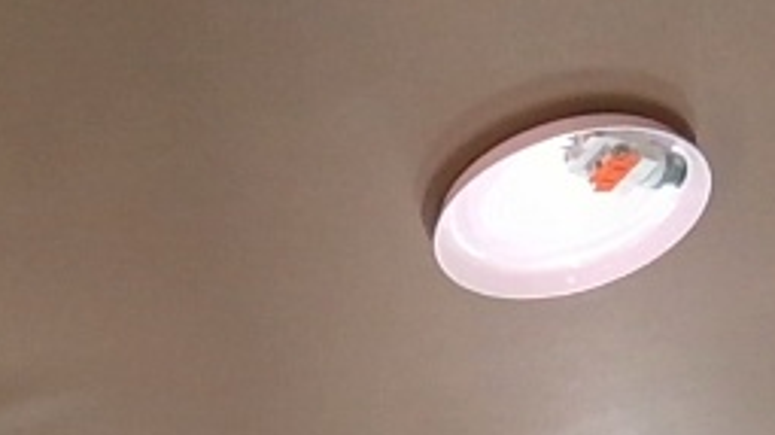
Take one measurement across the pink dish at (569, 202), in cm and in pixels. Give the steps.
Actual span ≈ 18.0 cm
Edges: (436, 251), (704, 161)
Span in the image = √((704 - 436)² + (251 - 161)²) = 283 px
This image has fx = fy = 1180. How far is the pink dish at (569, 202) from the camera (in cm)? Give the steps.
Depth = focal length · actual span / span in the image = 1180 · 18.0 / 283 = 75.1 cm
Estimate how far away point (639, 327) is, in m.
0.96
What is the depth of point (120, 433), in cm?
95.8
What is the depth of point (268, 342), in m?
0.87
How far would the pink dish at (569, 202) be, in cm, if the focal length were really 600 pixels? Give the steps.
Depth = focal length · actual span / span in the image = 600 · 18.0 / 283 = 38.2 cm
